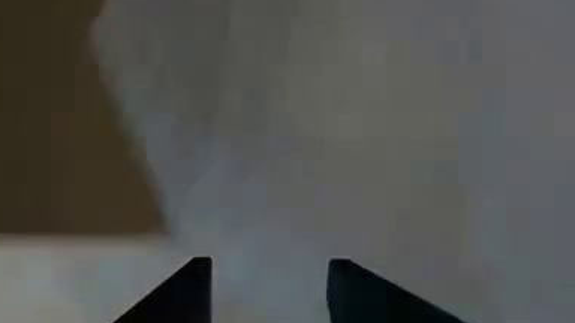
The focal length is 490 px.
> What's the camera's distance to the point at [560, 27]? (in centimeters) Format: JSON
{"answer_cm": 24}
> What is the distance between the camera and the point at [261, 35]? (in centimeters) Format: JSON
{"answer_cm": 30}
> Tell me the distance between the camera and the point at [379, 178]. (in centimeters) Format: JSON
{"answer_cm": 26}
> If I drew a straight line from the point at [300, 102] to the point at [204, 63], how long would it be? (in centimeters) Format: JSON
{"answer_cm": 8}
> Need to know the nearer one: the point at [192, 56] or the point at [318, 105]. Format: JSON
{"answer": "point at [318, 105]"}
